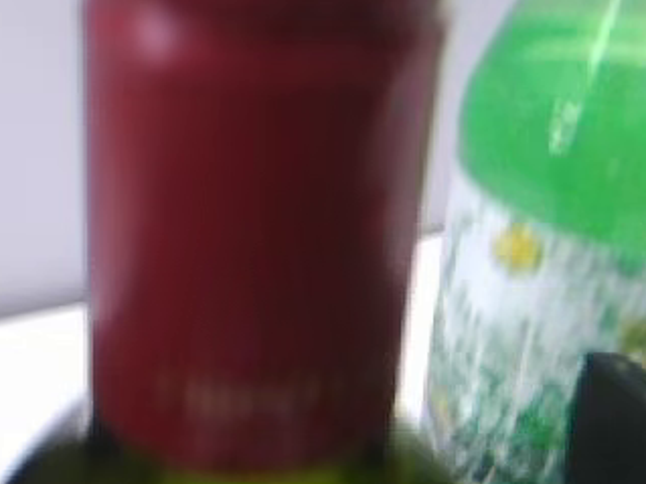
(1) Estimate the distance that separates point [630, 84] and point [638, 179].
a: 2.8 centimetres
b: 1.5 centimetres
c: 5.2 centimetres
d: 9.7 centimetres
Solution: b: 1.5 centimetres
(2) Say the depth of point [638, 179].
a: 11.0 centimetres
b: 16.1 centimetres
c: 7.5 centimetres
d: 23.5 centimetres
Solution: b: 16.1 centimetres
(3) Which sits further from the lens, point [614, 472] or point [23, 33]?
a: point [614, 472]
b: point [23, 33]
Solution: b: point [23, 33]
